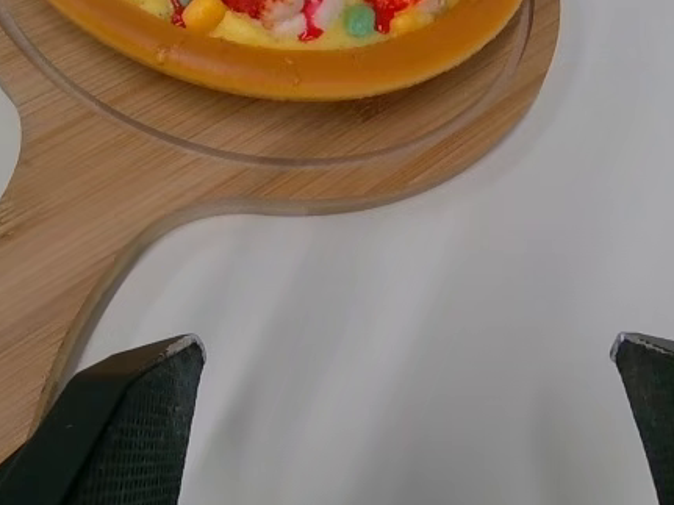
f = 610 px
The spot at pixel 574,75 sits 22.2 centimetres from the camera.
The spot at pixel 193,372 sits 9.9 centimetres from the camera.
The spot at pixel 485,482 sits 15.4 centimetres from the camera.
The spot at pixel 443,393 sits 16.3 centimetres from the camera.
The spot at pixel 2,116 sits 17.5 centimetres from the camera.
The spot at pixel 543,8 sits 21.5 centimetres from the camera.
